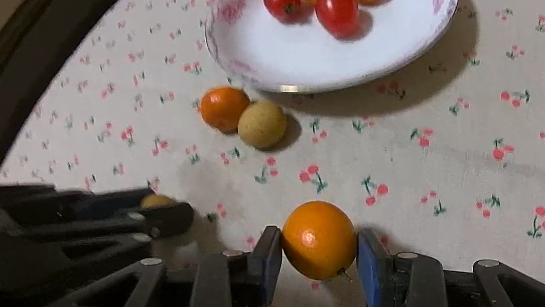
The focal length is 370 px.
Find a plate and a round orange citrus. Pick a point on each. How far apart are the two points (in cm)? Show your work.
Plate: at (304, 62), depth: about 26.0 cm
Round orange citrus: at (319, 239), depth: about 13.6 cm
Offset in the image plane: about 9.5 cm
Depth offset = 26.0 - 13.6 = 12.4 cm
Total distance = sqrt(offset in the image plane^2 + depth offset^2) = sqrt(9.5^2 + 12.4^2) = 15.6 cm
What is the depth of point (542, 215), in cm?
17.5
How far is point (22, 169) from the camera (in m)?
0.294
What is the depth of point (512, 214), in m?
0.181
